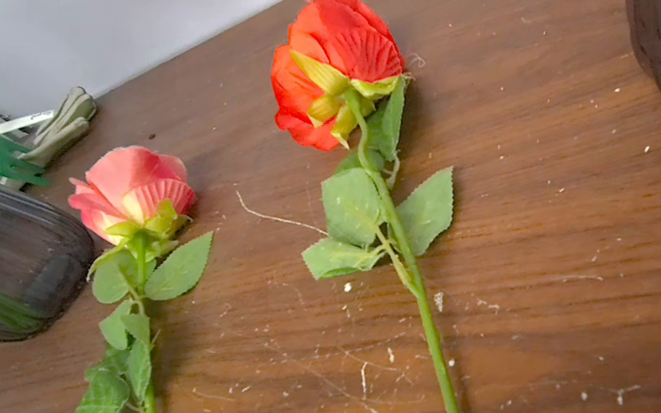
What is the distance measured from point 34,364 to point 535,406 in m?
0.40

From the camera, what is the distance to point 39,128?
76.4cm

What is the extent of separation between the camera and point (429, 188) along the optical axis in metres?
0.26

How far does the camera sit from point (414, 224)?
0.837 feet

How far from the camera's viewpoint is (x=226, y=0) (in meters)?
0.61

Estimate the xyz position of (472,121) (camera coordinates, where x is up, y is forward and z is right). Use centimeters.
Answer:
(4.5, 27.8, 8.2)

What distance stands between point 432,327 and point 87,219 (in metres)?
0.29

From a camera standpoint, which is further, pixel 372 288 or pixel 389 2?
pixel 389 2

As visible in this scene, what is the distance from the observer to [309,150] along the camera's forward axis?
368 millimetres

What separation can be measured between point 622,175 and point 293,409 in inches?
7.20

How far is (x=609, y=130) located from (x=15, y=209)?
1.385ft

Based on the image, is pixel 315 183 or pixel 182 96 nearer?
pixel 315 183

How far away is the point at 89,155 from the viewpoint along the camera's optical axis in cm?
64.7

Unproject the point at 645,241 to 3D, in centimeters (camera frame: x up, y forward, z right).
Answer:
(-1.2, 17.4, 12.4)

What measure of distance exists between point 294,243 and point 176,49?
440 millimetres

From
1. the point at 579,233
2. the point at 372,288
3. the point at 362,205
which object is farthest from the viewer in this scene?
the point at 362,205

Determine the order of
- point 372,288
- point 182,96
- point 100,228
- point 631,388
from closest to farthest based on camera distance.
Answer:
point 631,388 → point 372,288 → point 100,228 → point 182,96

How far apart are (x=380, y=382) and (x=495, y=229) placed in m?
0.08

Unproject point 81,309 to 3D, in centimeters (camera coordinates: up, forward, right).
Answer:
(-7.7, 43.8, -18.4)

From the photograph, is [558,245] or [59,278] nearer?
[558,245]

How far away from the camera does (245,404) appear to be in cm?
26.5

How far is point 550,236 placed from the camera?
203 mm

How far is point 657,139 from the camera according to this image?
0.20 m
